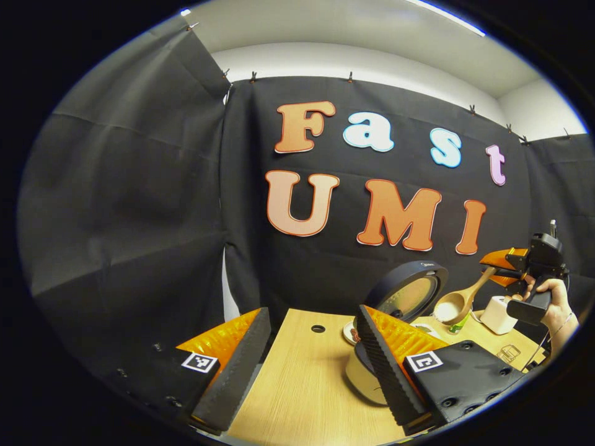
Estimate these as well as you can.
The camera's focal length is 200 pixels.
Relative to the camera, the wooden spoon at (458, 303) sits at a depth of 24.8 centimeters.
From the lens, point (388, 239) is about 78.9 centimeters away.
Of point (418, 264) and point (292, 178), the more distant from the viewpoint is point (292, 178).
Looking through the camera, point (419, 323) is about 67.3 centimeters away.
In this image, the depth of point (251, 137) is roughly 90.9 centimeters.
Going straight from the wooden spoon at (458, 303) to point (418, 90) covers 116.9 centimeters.
